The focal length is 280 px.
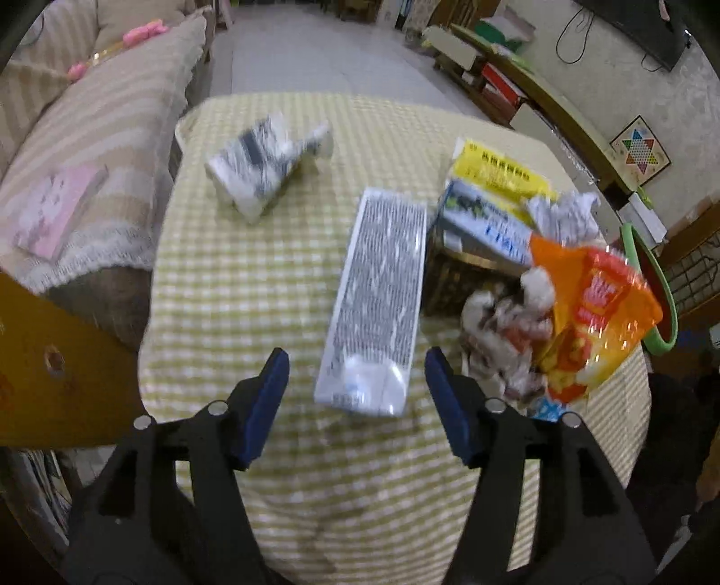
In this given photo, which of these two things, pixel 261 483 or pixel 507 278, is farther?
pixel 507 278

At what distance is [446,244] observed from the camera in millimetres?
150

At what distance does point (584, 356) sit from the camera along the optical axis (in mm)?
122

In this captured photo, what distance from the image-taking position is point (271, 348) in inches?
5.86

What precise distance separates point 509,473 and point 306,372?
0.396 ft

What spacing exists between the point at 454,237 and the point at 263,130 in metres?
0.154

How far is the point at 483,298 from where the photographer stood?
140 mm

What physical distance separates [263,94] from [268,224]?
7.73 inches

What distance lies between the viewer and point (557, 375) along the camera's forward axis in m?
0.132

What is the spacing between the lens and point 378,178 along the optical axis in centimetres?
22.3

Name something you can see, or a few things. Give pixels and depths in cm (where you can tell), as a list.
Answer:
- yellow-and-blue package (490, 198)
- yellow-striped cloth (252, 288): 16.1 cm
- orange snack bag (590, 310): 12.3 cm
- long white printed box (378, 301): 11.8 cm
- pink book (59, 207)
- crumpled striped wrapper (261, 166): 16.0 cm

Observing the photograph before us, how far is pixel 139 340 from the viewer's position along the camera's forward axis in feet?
0.749

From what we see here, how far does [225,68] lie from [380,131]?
153.1 centimetres

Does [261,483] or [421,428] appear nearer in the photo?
[261,483]

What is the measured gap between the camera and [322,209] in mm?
196

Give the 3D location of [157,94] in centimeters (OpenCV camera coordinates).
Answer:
(-38.8, -36.3, 33.1)

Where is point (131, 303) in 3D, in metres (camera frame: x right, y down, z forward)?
(-0.238, 0.021, 0.218)

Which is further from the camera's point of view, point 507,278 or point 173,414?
point 507,278
